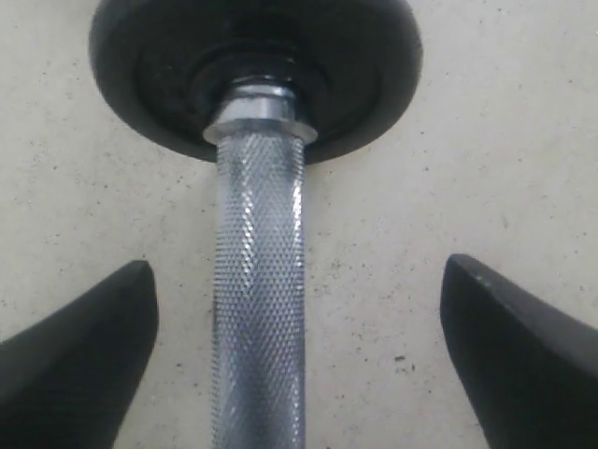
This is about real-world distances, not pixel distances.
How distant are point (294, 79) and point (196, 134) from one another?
0.134 ft

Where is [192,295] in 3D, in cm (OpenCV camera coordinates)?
(-3.7, 3.3, 16.5)

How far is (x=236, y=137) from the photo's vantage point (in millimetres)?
118

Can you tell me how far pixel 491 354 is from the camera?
0.095 metres

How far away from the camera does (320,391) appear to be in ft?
0.502

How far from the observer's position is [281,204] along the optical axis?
114 millimetres

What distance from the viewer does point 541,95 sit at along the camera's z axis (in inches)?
6.29

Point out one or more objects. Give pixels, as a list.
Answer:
- bar (259, 308)

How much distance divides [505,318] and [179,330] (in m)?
0.112

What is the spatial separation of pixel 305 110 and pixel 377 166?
49mm

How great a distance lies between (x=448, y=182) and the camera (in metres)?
0.158

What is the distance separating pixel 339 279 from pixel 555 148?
0.277 feet

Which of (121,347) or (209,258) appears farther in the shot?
(209,258)

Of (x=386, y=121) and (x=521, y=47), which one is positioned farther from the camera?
(x=521, y=47)

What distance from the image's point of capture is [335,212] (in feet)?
0.531

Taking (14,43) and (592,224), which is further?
(14,43)

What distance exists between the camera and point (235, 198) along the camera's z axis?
0.114m

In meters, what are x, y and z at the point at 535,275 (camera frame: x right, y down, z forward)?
(0.077, 0.023, 0.149)
